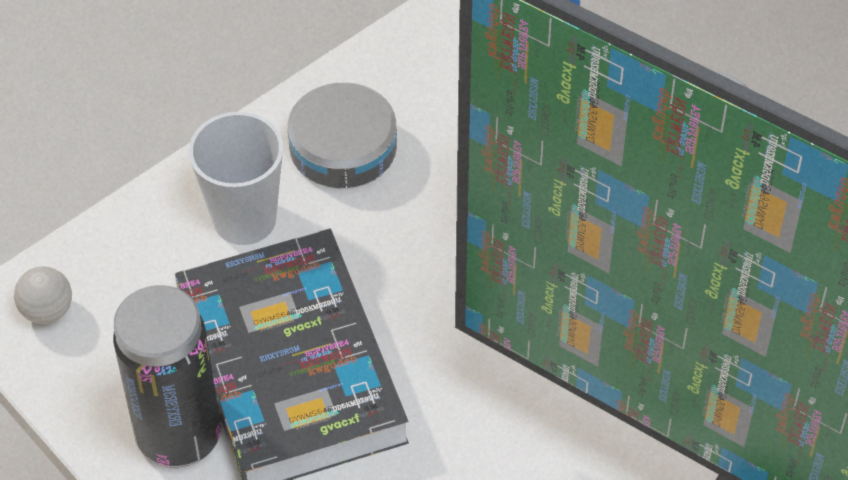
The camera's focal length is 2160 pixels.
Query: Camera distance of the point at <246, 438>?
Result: Somewhere near 1.52 m.
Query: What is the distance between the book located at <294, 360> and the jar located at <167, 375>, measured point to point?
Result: 0.14 m
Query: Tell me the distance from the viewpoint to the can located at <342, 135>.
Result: 1.67 m from the camera.
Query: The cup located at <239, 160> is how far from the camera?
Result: It's 1.65 m away.
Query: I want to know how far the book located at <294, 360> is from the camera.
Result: Roughly 1.55 m.
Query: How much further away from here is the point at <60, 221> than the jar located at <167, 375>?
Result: That's about 1.18 m.
